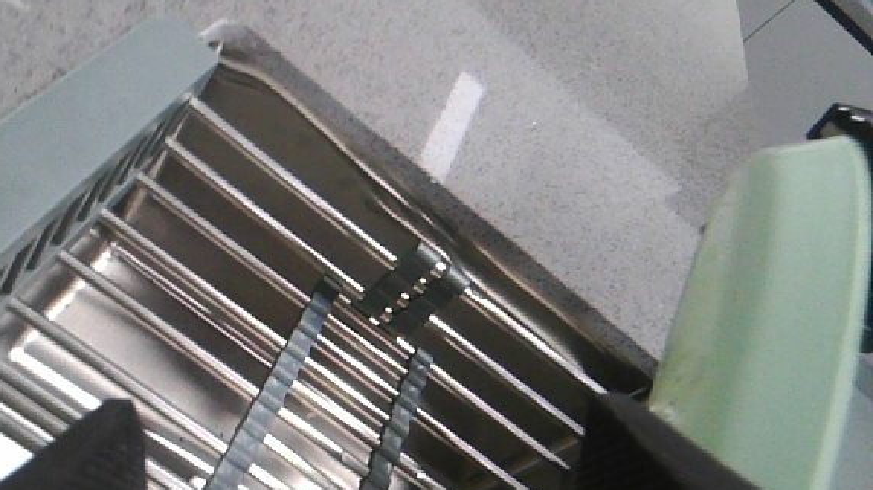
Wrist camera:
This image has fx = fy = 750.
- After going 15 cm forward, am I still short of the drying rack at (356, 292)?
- yes
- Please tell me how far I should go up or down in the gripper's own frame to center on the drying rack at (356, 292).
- down 10.7 cm
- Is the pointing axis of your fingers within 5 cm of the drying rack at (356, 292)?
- no
